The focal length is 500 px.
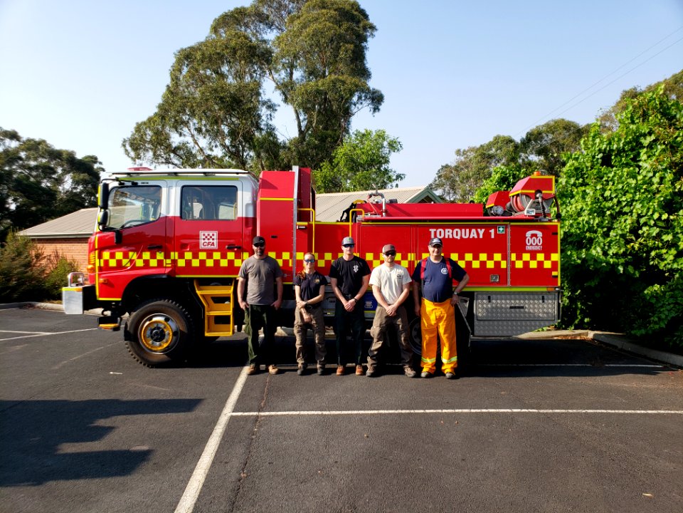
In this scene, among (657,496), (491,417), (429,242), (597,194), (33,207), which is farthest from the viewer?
(33,207)

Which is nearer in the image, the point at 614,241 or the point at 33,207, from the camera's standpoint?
the point at 614,241

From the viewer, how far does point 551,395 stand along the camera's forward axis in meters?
6.04

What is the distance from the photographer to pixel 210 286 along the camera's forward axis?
753 cm

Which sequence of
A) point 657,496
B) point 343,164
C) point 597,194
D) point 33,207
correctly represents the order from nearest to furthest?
1. point 657,496
2. point 597,194
3. point 343,164
4. point 33,207

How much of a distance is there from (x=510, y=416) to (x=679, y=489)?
173 cm

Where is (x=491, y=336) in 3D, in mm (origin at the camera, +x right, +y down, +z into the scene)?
(2202, 1177, 7328)

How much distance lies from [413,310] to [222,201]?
10.8 feet

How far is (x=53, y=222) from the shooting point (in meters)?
26.8

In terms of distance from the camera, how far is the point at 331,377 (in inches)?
271

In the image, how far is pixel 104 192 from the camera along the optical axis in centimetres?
734

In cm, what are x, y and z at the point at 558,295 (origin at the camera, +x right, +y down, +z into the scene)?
(321, 57, 736)

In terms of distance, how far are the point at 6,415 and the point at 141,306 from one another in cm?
230

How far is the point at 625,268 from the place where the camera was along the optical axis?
8047 millimetres

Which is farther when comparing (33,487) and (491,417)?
(491,417)

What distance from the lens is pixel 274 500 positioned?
356cm

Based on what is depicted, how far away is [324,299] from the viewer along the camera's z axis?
7254mm

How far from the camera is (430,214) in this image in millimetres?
7562

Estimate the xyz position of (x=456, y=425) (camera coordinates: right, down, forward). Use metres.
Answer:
(1.16, 1.70, 5.02)

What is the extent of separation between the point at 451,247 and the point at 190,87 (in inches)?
1276

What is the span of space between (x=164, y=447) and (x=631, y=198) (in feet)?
25.4

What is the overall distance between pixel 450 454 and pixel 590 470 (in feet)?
3.62

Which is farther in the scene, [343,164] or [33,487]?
[343,164]
